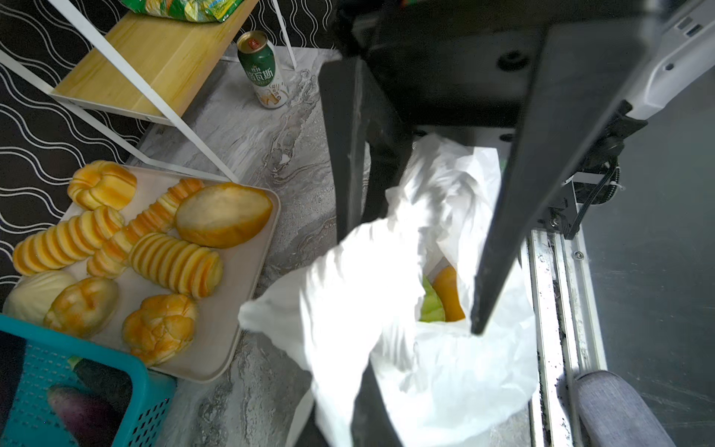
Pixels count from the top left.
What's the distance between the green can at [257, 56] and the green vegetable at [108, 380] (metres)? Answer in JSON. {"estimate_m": 0.47}
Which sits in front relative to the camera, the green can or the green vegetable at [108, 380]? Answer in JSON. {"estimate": "green vegetable"}
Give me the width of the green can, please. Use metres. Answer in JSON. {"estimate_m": 0.06}
